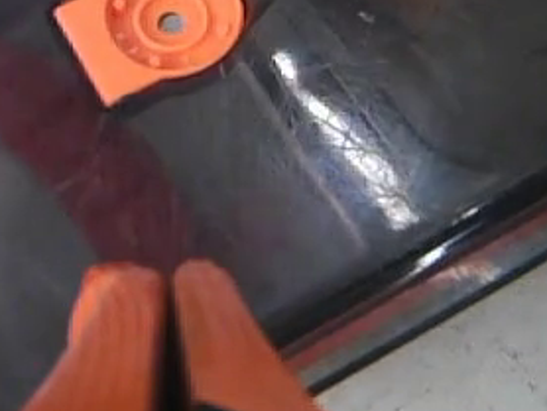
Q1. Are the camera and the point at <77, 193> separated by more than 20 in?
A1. no

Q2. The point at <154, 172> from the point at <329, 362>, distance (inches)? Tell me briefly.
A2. Roughly 3.3 in.

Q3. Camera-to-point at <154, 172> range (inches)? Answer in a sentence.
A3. It's about 9.8 in away.

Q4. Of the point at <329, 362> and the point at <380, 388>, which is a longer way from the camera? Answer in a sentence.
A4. It's the point at <380, 388>.

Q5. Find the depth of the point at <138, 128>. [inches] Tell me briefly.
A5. About 10.1 in.

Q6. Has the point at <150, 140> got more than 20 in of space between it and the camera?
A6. no

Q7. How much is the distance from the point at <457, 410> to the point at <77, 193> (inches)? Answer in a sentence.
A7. My estimate is 4.1 in.

